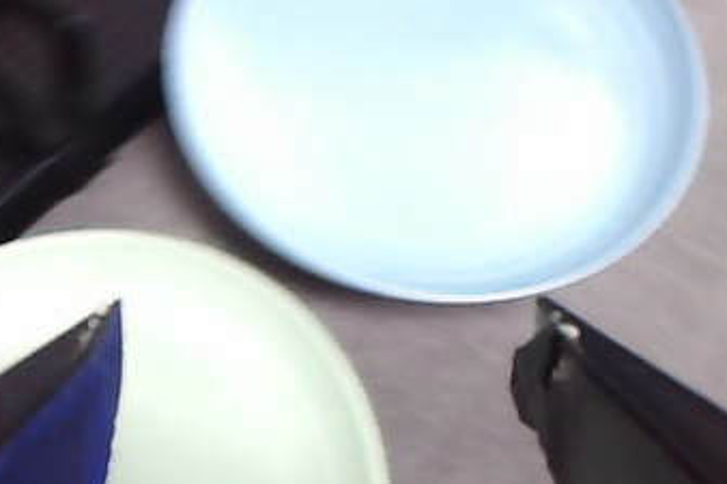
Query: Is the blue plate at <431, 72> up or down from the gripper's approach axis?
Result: down
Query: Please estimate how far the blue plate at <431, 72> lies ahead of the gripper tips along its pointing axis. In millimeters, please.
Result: 313 mm
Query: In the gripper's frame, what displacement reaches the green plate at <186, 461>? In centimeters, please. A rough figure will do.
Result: left: 5 cm / down: 15 cm / forward: 16 cm
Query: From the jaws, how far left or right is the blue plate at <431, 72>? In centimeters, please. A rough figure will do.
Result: right: 5 cm
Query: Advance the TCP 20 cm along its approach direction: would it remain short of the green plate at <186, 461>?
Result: no
